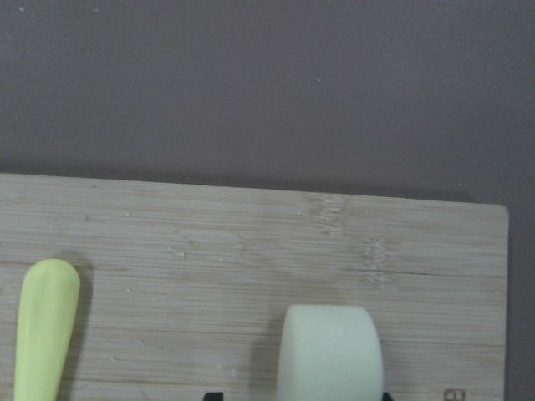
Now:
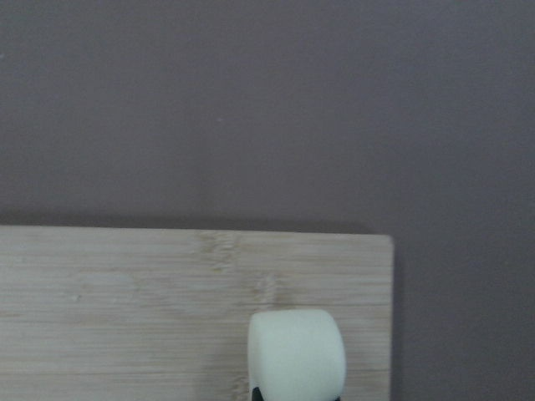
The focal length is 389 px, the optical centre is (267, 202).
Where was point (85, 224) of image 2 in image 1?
[186, 183]
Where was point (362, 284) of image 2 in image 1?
[476, 254]
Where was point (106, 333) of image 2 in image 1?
[212, 292]
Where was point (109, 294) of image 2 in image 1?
[215, 253]
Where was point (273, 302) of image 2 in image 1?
[383, 269]
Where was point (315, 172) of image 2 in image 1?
[421, 137]
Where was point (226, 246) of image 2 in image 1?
[334, 209]
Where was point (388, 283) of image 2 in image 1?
[504, 255]
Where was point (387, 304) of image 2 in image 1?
[503, 277]
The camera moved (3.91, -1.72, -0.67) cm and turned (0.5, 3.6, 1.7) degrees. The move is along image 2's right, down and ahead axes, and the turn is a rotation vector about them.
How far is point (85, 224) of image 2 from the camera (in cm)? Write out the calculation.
Same point in image 1: (186, 183)
Lens distortion: small
Corrected for the turn = (186, 183) rotated by (-0.5, -3.6, -1.7) degrees = (160, 189)
Disparity in x = 160 - 85 = 75 px
Pixels from centre = 160 - 267 = -107 px
Depth = (focal length * move right - pixels from centre * move ahead) / disparity = (389 * 3.91 - (-107) * (-0.67)) / 75 = (1520.99 - 71.69) / 75 = 1449.3 / 75 = 19.3 cm
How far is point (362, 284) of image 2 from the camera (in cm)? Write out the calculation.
Same point in image 1: (476, 254)
Lens distortion: small
Corrected for the turn = (476, 254) rotated by (-0.5, -3.6, -1.7) degrees = (447, 250)
Disparity in x = 447 - 362 = 85 px
Pixels from centre = 447 - 267 = 180 px
Depth = (focal length * move right - pixels from centre * move ahead) / disparity = (389 * 3.91 - 180 * (-0.67)) / 85 = (1520.99 - (-120.6)) / 85 = 1641.59 / 85 = 19.3 cm
